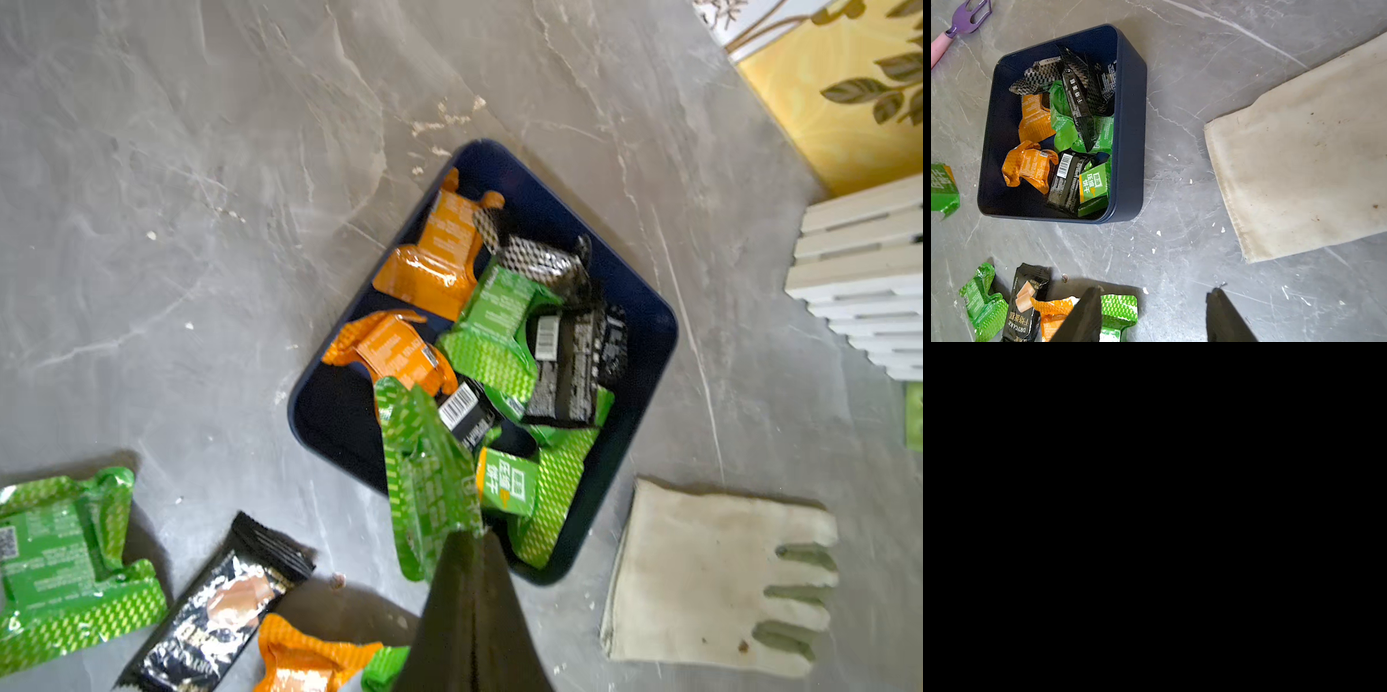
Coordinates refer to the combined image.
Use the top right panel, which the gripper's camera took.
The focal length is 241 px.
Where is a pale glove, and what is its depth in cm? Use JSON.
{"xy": [1337, 140], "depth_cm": 19.6}
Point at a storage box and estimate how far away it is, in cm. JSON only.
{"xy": [1129, 126], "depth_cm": 24.6}
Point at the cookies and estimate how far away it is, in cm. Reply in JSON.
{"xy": [1067, 133], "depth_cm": 28.8}
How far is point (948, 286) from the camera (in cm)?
36.7
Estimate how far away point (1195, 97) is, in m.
0.258
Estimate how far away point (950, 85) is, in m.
0.452
